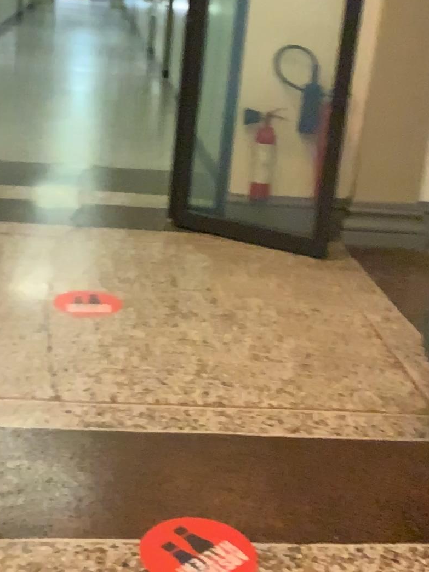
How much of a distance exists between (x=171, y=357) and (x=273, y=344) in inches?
17.7

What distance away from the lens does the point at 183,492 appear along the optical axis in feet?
8.22

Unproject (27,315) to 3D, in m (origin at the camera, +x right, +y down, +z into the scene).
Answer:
(-0.75, 0.12, 3.54)

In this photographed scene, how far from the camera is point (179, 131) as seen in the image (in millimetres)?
4858

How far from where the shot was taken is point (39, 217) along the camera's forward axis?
4.73 meters

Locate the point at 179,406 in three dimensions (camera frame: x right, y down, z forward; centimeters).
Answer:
(-12, 40, 299)

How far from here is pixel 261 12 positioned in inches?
185

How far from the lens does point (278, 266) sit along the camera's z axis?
4451 millimetres

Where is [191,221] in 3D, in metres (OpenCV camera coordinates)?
(-0.13, -0.36, 4.94)

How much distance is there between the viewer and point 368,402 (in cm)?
315

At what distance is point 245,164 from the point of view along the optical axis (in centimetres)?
493

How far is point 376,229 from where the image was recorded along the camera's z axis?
4939mm

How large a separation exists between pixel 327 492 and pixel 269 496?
0.58 ft

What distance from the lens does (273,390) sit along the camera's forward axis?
317 centimetres

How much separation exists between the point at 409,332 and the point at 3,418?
1813 millimetres
